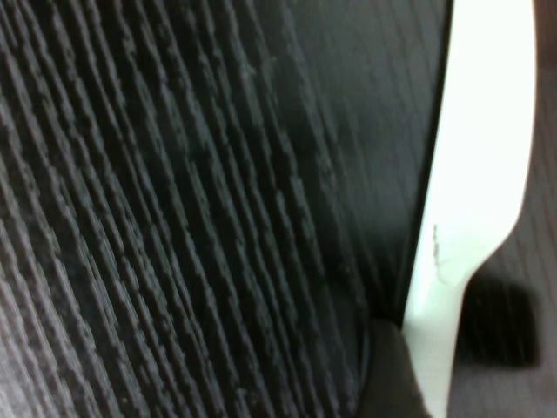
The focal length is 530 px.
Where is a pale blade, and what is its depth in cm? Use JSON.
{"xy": [474, 174], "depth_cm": 11.6}
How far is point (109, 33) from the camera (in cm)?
10.1
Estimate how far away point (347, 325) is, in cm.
12.0
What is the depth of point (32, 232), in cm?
10.5
